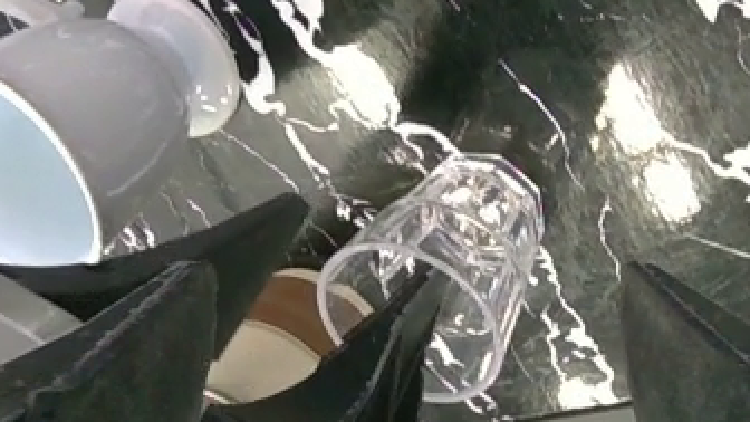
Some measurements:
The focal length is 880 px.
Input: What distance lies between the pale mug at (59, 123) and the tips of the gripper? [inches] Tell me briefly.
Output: Around 6.3 in to the pale mug at (59, 123).
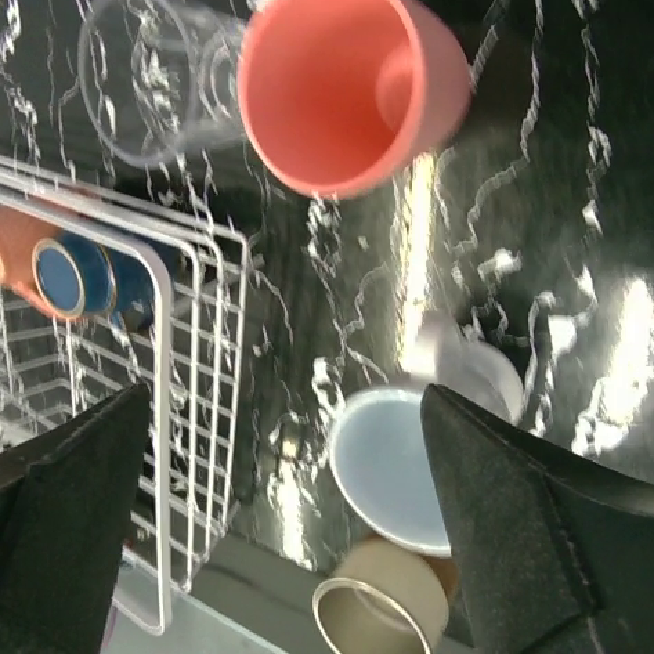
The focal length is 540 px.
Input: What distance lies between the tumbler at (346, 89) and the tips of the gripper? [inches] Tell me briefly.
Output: Around 7.2 in to the tumbler at (346, 89).
